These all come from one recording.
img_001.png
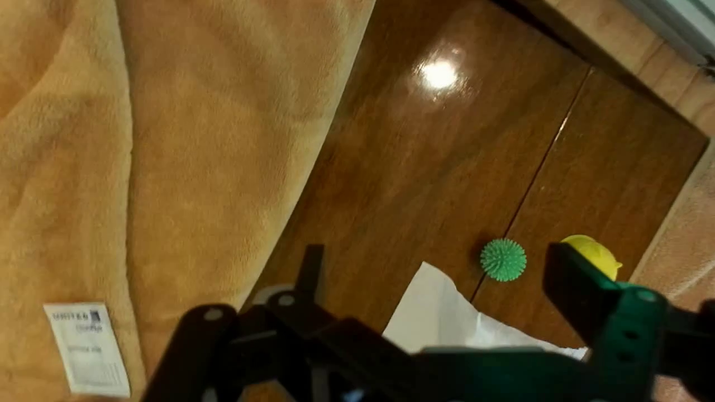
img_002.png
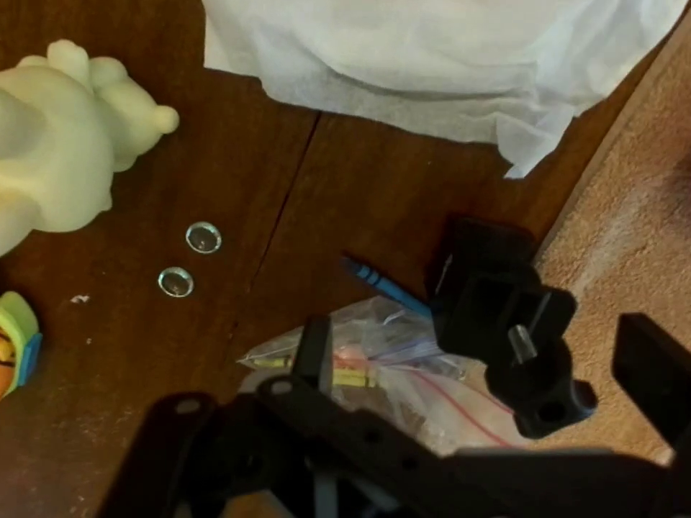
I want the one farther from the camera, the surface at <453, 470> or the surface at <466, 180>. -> The surface at <466, 180>
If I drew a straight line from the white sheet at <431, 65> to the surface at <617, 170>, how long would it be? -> ~11.1 cm
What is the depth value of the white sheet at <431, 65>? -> ~23.7 cm
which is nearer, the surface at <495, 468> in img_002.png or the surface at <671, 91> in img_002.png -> The surface at <495, 468> in img_002.png
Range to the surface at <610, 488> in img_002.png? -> ~8.4 cm
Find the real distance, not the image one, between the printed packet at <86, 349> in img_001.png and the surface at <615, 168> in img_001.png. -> ~48.9 cm
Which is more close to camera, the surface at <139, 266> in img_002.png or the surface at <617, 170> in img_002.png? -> The surface at <617, 170> in img_002.png
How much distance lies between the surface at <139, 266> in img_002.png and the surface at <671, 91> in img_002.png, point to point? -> ~29.3 cm
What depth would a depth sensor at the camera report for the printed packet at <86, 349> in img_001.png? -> ~32.1 cm
